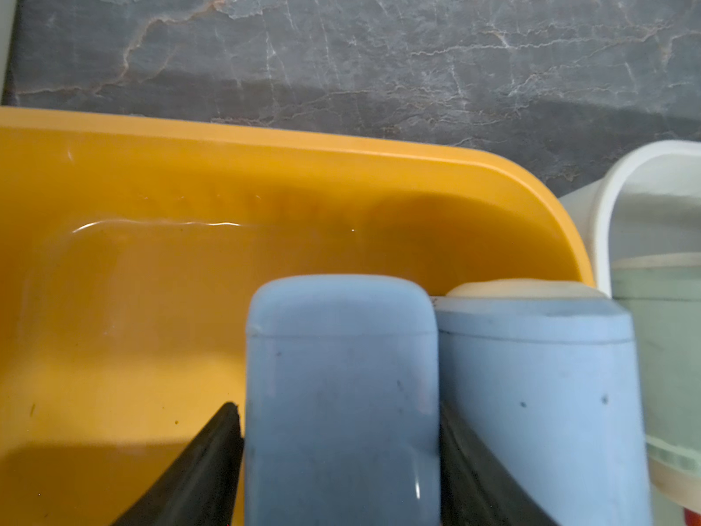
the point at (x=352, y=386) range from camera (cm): 7.4
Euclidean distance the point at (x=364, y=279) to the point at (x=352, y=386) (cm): 2.6
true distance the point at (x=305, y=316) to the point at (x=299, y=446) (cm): 2.9
